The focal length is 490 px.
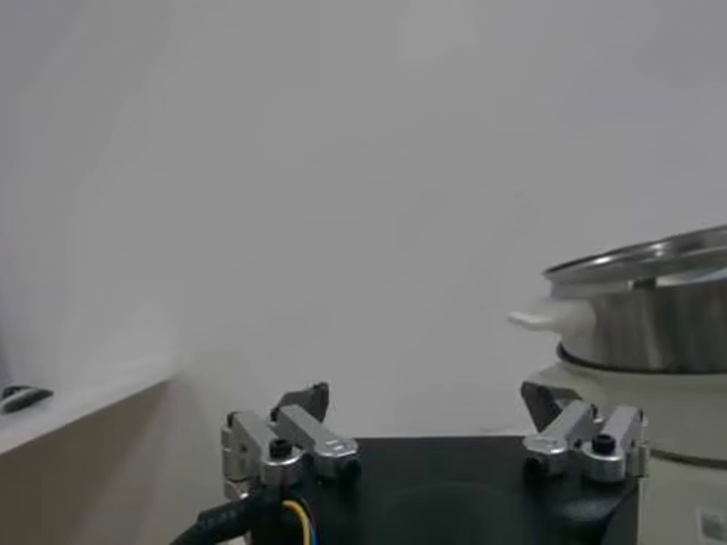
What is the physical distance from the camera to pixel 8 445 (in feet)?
1.37

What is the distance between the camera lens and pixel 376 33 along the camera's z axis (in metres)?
0.69

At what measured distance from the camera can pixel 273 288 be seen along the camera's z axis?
0.70 metres

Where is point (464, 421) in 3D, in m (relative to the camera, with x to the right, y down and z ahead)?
(0.146, 0.214, 0.690)

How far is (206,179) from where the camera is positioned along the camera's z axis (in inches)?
27.67

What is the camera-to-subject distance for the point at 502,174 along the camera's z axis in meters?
0.68

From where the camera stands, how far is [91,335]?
2.331 feet

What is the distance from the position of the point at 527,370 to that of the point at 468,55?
0.46 meters

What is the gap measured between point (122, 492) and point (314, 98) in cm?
62.0

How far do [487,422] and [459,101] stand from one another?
18.20 inches

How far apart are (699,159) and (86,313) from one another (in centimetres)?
90.8

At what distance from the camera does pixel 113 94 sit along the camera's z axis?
27.90 inches

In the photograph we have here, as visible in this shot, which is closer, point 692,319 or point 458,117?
point 692,319

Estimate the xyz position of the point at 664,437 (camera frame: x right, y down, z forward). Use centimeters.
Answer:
(19.4, 10.7, 29.7)

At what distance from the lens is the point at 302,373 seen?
2.289 feet

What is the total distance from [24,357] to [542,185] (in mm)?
772

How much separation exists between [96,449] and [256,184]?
437mm

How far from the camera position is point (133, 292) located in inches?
27.86

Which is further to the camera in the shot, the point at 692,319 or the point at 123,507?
the point at 123,507

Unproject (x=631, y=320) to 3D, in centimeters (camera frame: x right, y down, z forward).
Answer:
(17.5, 3.1, 30.4)
